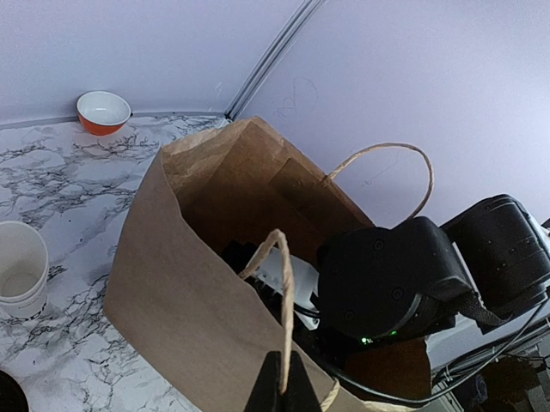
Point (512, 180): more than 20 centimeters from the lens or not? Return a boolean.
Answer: True
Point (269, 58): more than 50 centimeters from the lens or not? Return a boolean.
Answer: True
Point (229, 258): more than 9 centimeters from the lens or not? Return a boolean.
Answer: True
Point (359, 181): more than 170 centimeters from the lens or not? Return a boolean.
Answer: False
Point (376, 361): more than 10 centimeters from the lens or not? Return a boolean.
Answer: True
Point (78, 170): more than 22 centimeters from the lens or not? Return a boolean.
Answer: True
